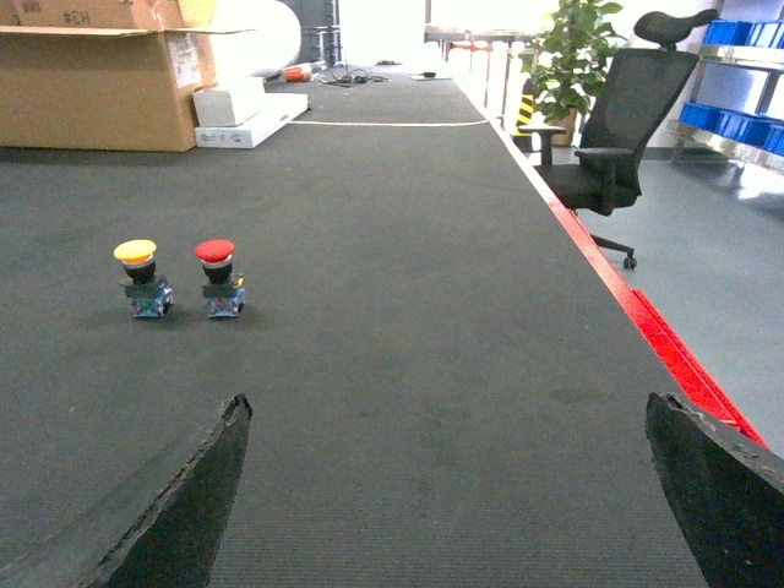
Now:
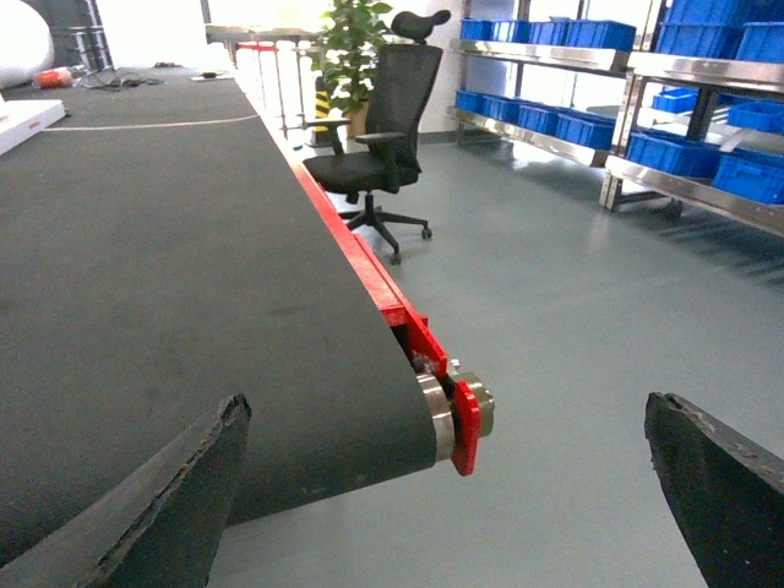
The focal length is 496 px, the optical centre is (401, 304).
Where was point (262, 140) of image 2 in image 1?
[496, 150]
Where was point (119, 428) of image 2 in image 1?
[391, 534]
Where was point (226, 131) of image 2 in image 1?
[456, 137]
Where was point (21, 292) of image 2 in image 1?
[277, 304]
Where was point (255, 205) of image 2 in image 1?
[502, 231]
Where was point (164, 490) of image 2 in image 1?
on the gripper
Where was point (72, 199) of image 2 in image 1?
[317, 198]
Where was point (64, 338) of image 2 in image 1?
[321, 377]
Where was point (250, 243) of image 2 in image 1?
[506, 281]
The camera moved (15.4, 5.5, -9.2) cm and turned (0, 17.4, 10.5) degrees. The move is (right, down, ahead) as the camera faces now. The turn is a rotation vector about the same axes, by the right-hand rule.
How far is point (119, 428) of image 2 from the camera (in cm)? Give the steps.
In image 1: (391, 534)
Lens distortion: small
Without the rotation = (391, 534) rotated by (0, -17.4, -10.5) degrees = (281, 555)
Parallax in x = 281 − 119 = 162 px
Pixels from centre = 281 − 401 = -120 px
Depth = (focal length × move right − pixels from centre × move ahead) ÷ parallax = (496 × 15.4 − (-120) × (-9.2)) ÷ 162 = (7638.4 − 1104) ÷ 162 = 6534.4 ÷ 162 = 40.3 cm
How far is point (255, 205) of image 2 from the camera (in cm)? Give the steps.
In image 1: (502, 231)
Lens distortion: small
Without the rotation = (502, 231) rotated by (0, -17.4, -10.5) degrees = (336, 229)
Parallax in x = 336 − 255 = 81 px
Pixels from centre = 336 − 401 = -65 px
Depth = (focal length × move right − pixels from centre × move ahead) ÷ parallax = (496 × 15.4 − (-65) × (-9.2)) ÷ 81 = (7638.4 − 598) ÷ 81 = 7040.4 ÷ 81 = 86.9 cm
